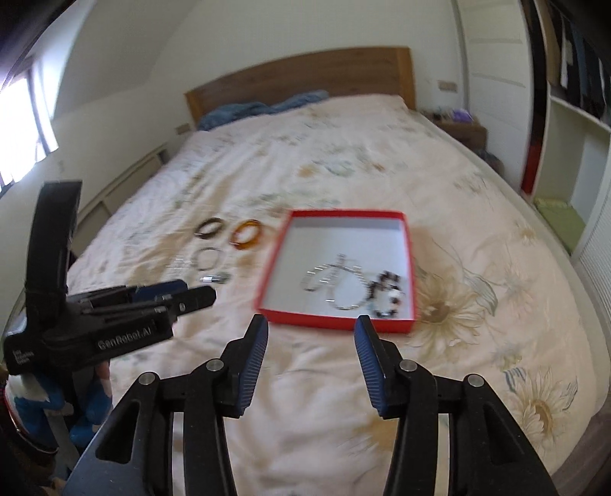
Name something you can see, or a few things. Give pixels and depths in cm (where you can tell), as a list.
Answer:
- brown bead bracelet [388,294]
- amber bangle [247,234]
- thin silver bangle [209,258]
- silver chain necklace [336,281]
- bedside table [462,128]: 122.6 cm
- dark bangle [209,228]

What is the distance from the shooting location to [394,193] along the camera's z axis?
18.44 inches

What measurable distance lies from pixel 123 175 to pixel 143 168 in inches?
10.17

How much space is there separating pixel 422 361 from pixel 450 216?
0.928 feet

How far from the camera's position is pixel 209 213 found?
57.6 cm

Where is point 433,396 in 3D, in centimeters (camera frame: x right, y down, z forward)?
(4.1, 4.6, 6.1)

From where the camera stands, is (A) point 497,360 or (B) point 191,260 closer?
(A) point 497,360

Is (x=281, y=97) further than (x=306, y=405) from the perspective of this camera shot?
Yes

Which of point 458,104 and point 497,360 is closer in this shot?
point 497,360

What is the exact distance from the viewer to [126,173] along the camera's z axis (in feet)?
4.631

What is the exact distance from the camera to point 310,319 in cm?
28.2

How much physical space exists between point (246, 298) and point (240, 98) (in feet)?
6.045

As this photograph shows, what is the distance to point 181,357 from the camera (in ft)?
0.948

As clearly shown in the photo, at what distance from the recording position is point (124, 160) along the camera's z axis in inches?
53.75

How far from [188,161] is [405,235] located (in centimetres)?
129.0

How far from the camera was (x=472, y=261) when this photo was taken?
0.309 meters

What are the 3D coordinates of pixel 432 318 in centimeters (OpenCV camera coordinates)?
(15.9, 7.7, 27.4)

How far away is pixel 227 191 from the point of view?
2.153 ft
